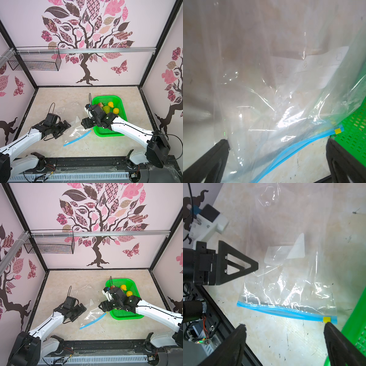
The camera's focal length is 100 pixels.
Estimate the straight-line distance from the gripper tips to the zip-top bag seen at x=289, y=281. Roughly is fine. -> The gap between the jaw tips and the zip-top bag seen at x=289, y=281 is about 17 cm.
